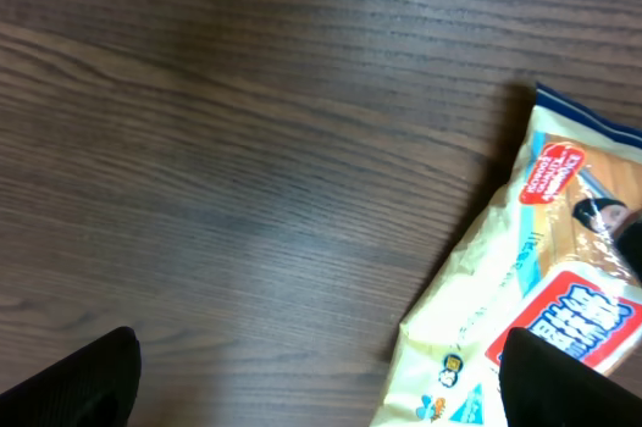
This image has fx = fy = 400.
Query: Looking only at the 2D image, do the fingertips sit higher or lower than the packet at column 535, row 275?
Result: The fingertips are lower in the 2D image.
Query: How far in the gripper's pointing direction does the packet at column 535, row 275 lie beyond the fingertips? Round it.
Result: 9 centimetres along the approach axis.
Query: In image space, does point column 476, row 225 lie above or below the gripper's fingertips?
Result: In the photo, point column 476, row 225 is above the gripper's fingertips.
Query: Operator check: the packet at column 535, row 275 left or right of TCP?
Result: Should be right.
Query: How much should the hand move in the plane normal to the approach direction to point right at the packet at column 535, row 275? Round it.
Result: It's 11 centimetres to the right and 4 centimetres down.
